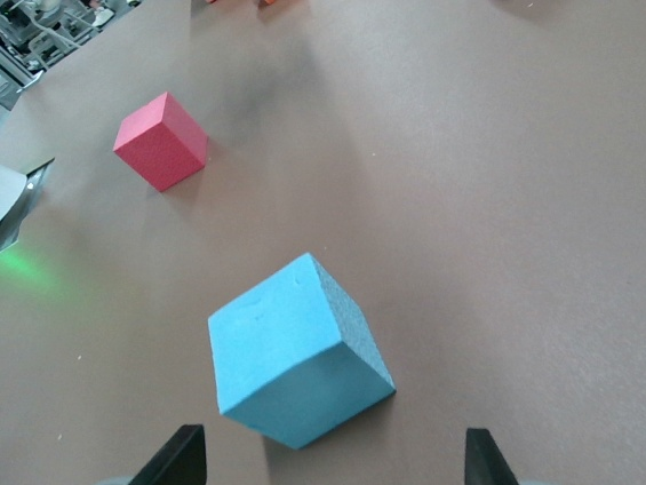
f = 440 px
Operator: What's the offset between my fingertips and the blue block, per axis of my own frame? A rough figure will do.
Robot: 1 inch to the left, 1 inch up and 1 inch forward
